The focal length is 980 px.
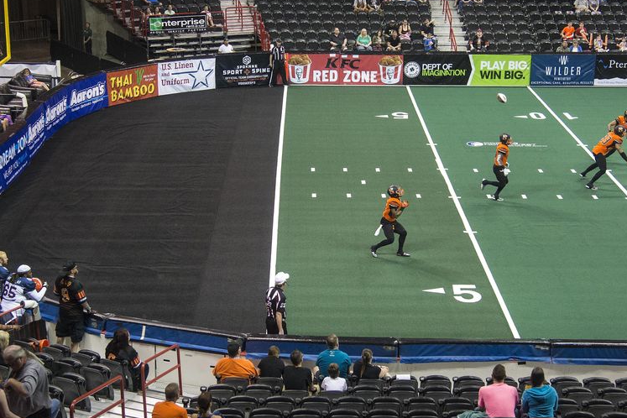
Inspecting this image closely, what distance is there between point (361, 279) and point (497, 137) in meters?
10.5

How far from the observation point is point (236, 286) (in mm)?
17445

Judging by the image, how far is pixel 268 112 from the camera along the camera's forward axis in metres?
29.3

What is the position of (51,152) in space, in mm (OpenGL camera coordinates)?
(-6647, 1437, -24817)

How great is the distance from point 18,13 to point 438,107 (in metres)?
17.5

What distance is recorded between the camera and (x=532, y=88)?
32.9 metres

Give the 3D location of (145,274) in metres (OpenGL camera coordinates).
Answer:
(-3.05, -1.18, -17.87)

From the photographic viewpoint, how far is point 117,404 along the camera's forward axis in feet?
36.5

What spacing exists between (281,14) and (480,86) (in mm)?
8070

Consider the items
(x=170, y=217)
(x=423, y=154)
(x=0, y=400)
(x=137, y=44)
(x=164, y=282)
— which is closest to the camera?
(x=0, y=400)

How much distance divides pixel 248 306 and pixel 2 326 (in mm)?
4600

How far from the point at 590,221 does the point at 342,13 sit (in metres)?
18.0

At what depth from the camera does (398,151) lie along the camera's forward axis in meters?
25.5

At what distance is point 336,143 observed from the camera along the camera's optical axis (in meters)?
26.3

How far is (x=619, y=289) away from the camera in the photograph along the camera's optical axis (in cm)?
1750

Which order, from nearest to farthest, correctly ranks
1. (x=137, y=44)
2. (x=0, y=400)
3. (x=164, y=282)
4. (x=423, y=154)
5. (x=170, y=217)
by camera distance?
(x=0, y=400) → (x=164, y=282) → (x=170, y=217) → (x=423, y=154) → (x=137, y=44)

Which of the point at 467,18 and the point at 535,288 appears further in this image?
the point at 467,18

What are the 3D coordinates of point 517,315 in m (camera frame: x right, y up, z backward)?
(3.40, -1.76, -16.52)

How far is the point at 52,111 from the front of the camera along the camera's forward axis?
85.0 ft

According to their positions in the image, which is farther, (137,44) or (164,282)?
(137,44)

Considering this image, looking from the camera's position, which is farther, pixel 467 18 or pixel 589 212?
pixel 467 18

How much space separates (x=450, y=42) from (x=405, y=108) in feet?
24.0

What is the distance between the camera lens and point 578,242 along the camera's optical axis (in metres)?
19.7
